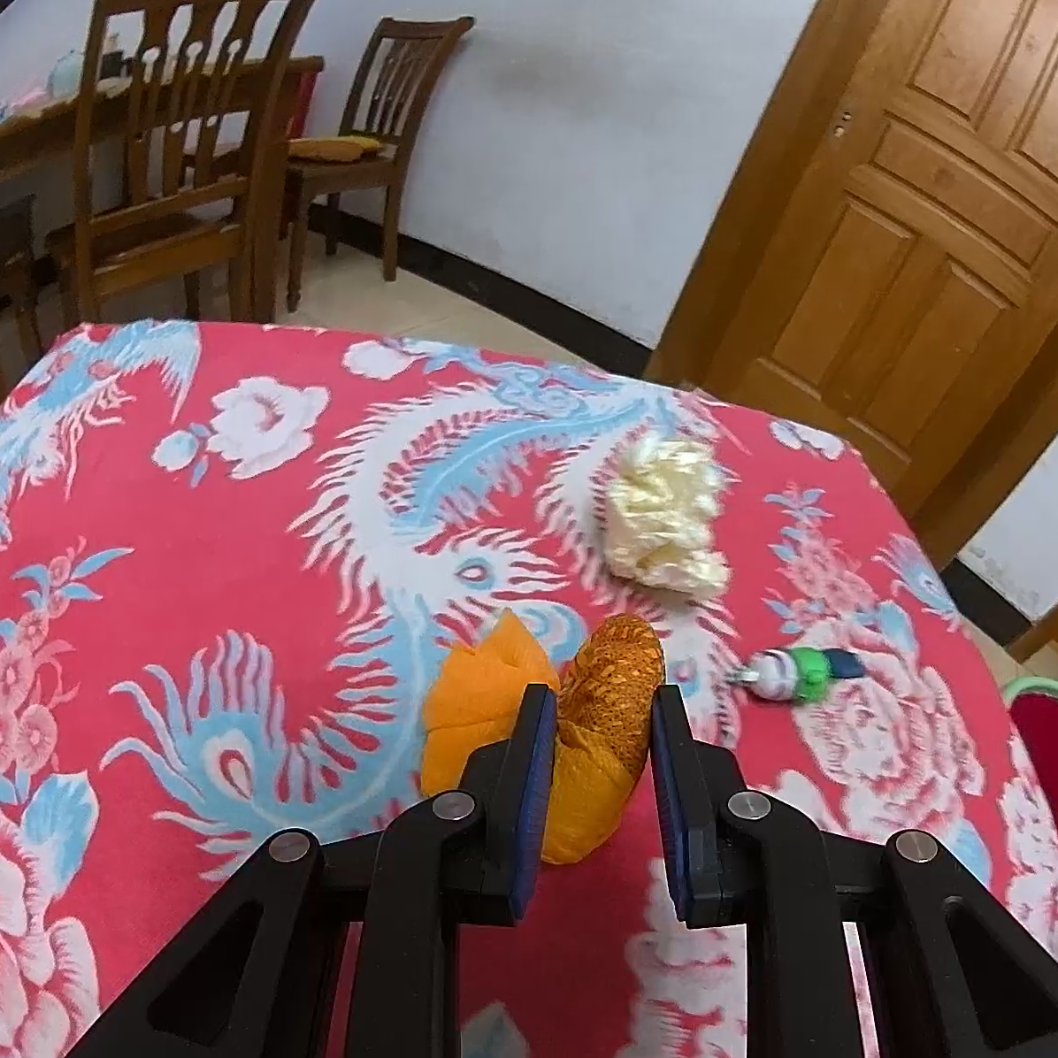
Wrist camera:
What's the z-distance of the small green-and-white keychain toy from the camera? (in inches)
Estimated at 7.3 inches.

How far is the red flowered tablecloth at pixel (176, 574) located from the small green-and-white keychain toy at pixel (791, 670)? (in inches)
I'd say 8.7 inches.

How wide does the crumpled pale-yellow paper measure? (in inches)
1.6 inches

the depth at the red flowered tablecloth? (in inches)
Roughly 5.7 inches.

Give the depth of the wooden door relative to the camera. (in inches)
Its depth is about 37.1 inches.

